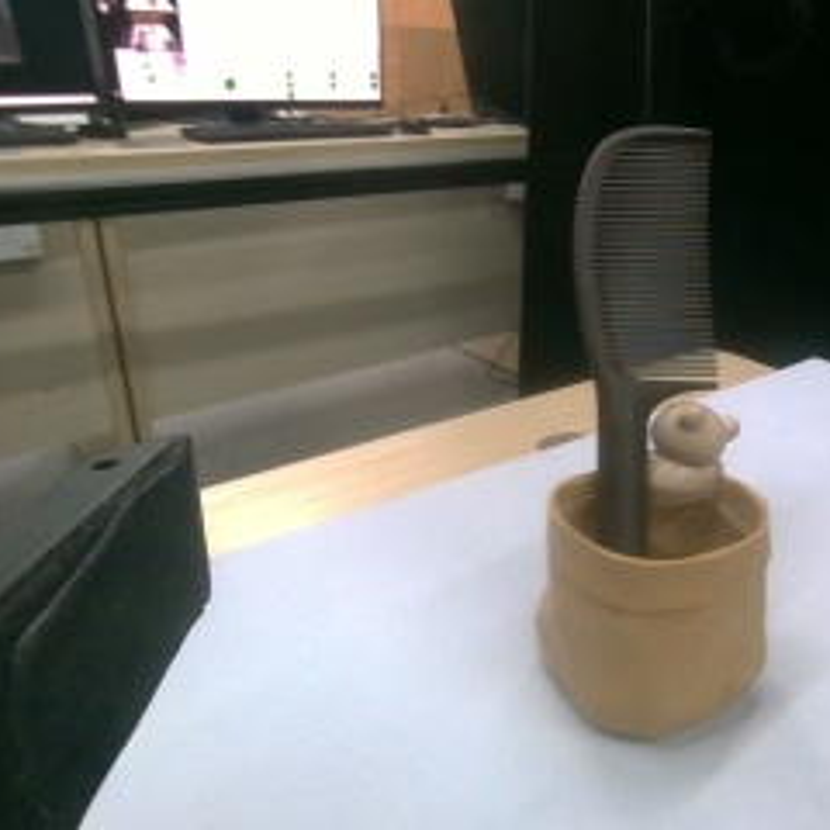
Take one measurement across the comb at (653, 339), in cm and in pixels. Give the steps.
Actual span ≈ 4.8 cm
Edges: (584, 342), (712, 338)
Span in the image = √((712 - 584)² + (342 - 338)²) = 128 px
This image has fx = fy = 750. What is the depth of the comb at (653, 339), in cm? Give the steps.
Depth = focal length × actual span / span in the image = 750 × 4.8 / 128 = 28.1 cm
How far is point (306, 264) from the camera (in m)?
1.502
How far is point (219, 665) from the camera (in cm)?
29.2
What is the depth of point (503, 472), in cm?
43.3
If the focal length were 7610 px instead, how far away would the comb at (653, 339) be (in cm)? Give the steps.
Depth = focal length × actual span / span in the image = 7610 × 4.8 / 128 = 285.4 cm
